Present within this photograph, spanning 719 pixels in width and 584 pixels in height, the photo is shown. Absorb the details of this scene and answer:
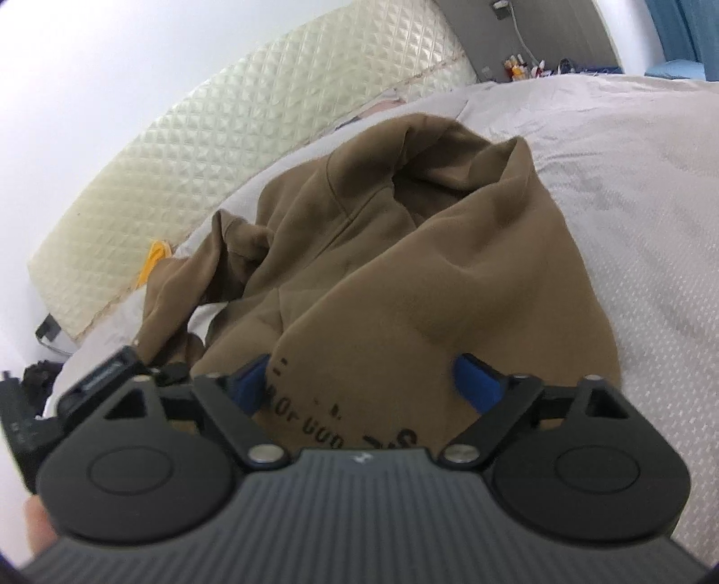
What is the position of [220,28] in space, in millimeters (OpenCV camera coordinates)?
(-521, -891, 832)

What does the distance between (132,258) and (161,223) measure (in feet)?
0.524

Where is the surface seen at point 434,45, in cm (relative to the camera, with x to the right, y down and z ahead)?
(24.7, -88.3, 100.2)

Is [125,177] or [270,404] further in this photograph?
[125,177]

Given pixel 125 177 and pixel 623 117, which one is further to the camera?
pixel 125 177

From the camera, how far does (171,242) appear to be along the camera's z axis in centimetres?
92.3

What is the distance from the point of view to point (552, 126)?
18.07 inches

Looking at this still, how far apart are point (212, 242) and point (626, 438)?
413mm

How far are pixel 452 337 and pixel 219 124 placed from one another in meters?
1.033

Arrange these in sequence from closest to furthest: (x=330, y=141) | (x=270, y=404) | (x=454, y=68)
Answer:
(x=270, y=404)
(x=330, y=141)
(x=454, y=68)

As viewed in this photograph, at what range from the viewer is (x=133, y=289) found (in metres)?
0.911

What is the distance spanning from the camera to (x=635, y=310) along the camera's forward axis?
0.569 ft

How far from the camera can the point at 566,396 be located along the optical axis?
7.7cm

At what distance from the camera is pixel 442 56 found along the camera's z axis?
40.32 inches

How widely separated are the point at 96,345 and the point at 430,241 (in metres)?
0.984

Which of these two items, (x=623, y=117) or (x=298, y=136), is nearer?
(x=623, y=117)

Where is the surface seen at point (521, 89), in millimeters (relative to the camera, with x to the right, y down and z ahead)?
(362, -455, 635)

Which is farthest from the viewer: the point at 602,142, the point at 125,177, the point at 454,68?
the point at 454,68

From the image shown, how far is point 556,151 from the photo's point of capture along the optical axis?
1.303 ft

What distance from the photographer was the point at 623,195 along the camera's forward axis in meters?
0.257

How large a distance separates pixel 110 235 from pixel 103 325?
1.015 ft

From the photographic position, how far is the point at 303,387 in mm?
132

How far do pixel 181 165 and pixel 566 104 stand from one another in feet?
3.407
